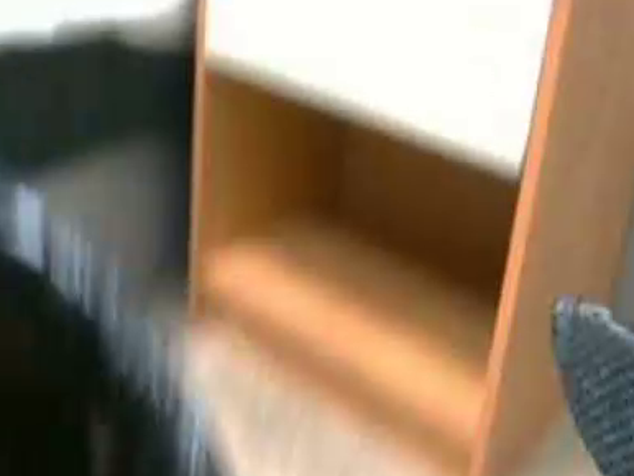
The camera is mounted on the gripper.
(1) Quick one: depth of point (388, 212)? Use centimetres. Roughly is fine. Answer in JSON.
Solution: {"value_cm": 112}
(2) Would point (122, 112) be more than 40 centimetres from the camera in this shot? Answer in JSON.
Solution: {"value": true}
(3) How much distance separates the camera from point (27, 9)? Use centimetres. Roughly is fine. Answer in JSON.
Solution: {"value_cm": 73}
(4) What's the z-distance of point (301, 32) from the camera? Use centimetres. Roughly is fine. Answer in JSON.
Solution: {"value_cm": 80}
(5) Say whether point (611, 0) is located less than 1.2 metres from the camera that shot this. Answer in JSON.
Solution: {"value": true}
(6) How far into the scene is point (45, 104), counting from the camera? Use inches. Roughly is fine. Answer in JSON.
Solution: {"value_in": 31}
